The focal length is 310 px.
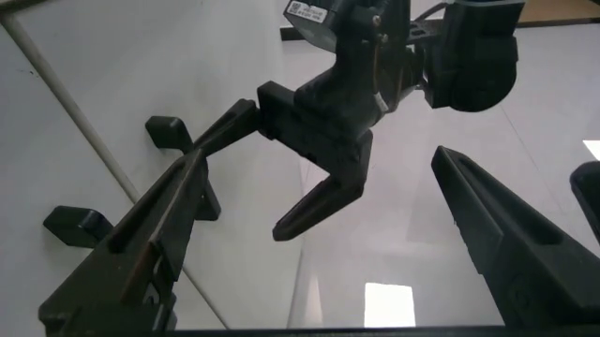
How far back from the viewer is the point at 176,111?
25.2 centimetres

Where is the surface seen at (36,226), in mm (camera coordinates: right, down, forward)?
(-127, 25, 146)

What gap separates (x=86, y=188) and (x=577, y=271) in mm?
214

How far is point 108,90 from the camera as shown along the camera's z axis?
0.608 feet

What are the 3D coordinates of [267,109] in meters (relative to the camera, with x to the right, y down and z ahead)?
(-0.026, -0.051, 0.244)

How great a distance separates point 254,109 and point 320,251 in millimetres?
652

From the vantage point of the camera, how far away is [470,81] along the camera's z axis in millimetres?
247

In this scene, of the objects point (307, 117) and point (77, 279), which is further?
point (307, 117)

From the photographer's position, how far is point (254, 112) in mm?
246

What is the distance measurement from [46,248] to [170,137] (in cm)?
9.5

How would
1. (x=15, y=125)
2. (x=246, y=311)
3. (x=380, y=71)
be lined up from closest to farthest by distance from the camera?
(x=15, y=125)
(x=380, y=71)
(x=246, y=311)

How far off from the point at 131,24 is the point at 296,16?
10.9cm

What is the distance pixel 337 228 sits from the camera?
34.05 inches

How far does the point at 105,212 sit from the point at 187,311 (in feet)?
0.478

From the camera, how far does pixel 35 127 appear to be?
0.144 m

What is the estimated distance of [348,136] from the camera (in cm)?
21.1

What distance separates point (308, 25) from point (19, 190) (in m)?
0.175

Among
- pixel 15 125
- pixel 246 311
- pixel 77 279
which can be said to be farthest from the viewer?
pixel 246 311

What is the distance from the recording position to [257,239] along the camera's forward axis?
1.567 ft

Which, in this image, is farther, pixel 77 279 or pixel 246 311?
pixel 246 311

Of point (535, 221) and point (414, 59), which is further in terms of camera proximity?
point (414, 59)

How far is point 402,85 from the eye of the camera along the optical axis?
240 millimetres

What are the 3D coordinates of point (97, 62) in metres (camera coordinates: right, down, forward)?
(-0.118, -0.064, 0.176)
